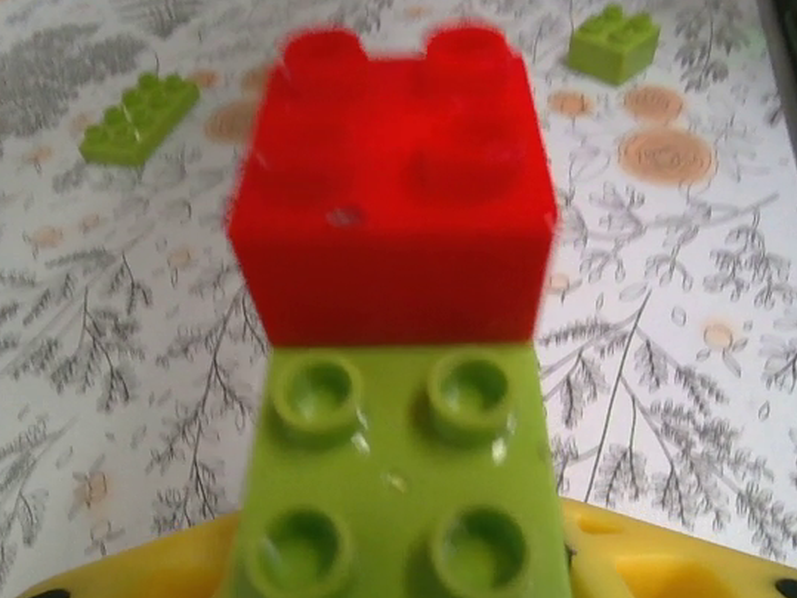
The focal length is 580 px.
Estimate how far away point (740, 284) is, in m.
0.202
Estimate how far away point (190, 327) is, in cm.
21.1
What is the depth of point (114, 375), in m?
0.200
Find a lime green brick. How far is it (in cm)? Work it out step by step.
Pixel: (398, 542)
Edges: (244, 506), (558, 506)
Span in the image = 558 - 244 = 314 px
True span ≈ 3.1 cm
Depth = focal length * true span / span in the image = 580 * 3.1 / 314 = 5.7 cm
